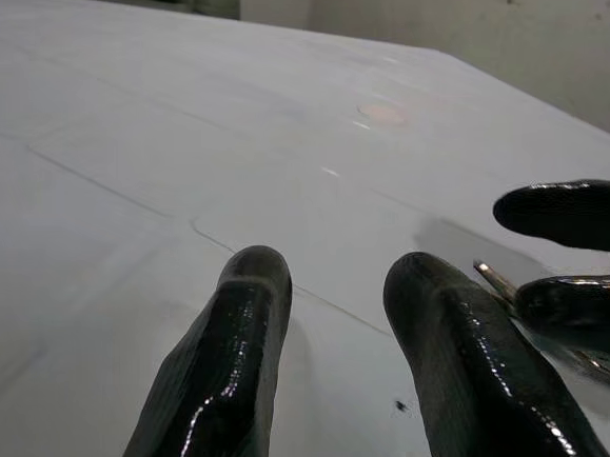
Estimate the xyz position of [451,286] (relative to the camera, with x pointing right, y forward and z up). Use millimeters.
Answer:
(26, 76, -10)

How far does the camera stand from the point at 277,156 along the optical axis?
0.834 feet

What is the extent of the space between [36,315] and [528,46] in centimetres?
104.6

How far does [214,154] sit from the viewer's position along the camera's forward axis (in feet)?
0.793

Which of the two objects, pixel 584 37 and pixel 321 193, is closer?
pixel 321 193

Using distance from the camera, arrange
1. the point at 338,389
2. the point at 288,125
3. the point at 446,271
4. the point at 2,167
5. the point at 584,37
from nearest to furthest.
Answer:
1. the point at 446,271
2. the point at 338,389
3. the point at 2,167
4. the point at 288,125
5. the point at 584,37

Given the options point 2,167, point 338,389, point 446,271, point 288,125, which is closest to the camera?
point 446,271

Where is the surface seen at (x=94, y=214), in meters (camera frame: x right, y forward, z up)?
(-0.086, 0.175, 0.006)

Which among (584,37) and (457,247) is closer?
(457,247)

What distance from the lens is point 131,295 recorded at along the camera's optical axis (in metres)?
0.141

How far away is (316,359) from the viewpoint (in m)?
0.132

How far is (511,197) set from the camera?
187mm

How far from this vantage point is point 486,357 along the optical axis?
61mm

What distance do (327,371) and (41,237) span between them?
115 millimetres

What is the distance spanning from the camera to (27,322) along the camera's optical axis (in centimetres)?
12.5

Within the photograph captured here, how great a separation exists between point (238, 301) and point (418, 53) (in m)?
0.745

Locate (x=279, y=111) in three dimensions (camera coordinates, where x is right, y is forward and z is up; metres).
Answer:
(-0.019, 0.327, 0.090)

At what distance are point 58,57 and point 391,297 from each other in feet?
1.181

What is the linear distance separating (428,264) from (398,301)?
0.011 meters

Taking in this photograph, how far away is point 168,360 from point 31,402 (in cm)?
6.5

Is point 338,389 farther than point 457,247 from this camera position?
No

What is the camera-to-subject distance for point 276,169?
240 mm

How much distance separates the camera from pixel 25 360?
11.4 cm
